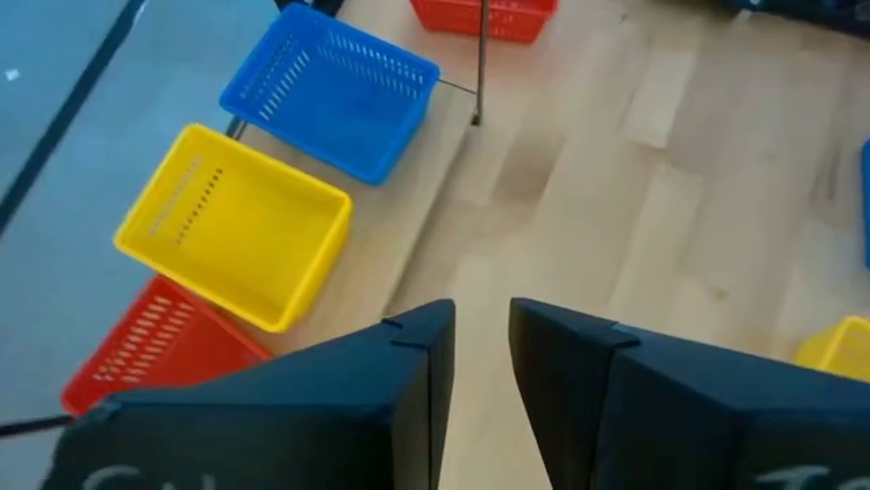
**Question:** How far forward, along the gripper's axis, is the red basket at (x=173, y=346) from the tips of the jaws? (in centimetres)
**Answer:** Around 22.0 cm forward.

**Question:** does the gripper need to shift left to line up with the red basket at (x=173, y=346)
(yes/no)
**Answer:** yes

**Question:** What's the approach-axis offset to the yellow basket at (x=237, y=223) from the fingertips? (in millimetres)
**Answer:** About 270 mm.

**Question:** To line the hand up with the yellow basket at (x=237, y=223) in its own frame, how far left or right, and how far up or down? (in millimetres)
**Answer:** Move the gripper 187 mm left and 55 mm down.

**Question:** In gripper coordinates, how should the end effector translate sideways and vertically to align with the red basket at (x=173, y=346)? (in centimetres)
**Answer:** Aligning the claw with the red basket at (x=173, y=346) in the tool frame takes 23.4 cm left and 14.7 cm down.

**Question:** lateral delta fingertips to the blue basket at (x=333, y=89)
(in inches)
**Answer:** 4.5 in left, approximately.

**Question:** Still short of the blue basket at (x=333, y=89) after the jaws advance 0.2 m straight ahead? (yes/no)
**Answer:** yes

